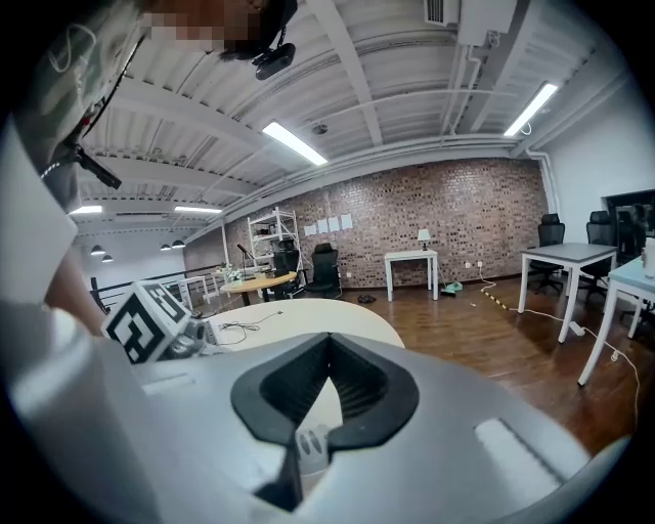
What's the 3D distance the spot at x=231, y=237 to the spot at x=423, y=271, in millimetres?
5415 mm
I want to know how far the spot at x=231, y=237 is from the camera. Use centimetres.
453.9 cm
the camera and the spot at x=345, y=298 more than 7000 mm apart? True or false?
False
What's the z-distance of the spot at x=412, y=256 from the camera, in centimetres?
218.6 cm
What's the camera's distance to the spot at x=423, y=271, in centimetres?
265.1 cm
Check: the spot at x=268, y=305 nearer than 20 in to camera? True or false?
False
